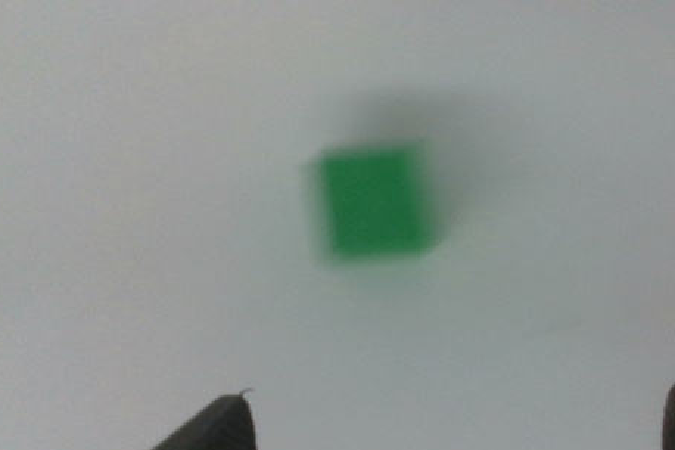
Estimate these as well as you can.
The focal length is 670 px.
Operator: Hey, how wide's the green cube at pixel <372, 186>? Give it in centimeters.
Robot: 5 cm or so.
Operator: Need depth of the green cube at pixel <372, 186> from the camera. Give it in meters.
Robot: The depth is 0.31 m.
